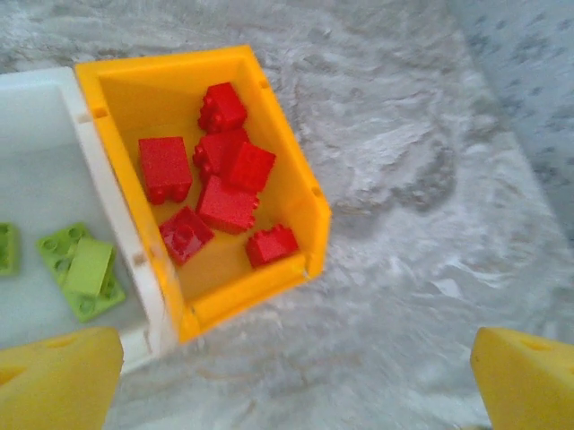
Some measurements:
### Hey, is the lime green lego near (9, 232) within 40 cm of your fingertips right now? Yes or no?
yes

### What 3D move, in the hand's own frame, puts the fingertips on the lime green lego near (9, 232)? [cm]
17.9 to the left, 3.1 down and 12.0 forward

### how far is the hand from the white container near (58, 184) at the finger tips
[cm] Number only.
24.3

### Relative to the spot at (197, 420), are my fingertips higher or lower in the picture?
higher

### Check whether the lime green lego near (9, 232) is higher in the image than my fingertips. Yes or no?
yes

